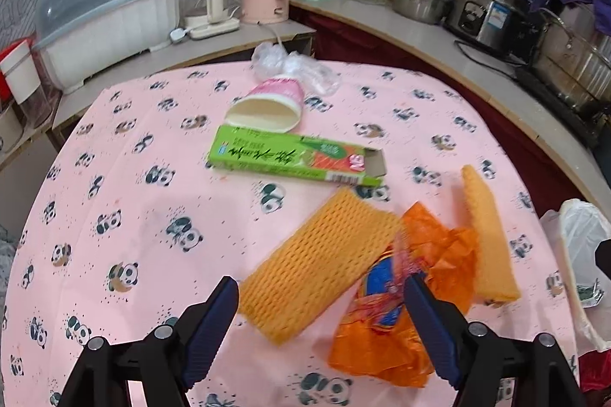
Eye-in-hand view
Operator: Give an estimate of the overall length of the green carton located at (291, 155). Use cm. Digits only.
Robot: 17.0
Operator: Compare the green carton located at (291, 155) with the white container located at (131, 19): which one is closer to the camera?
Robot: green carton
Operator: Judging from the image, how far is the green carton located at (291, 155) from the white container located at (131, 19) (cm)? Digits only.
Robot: 56.3
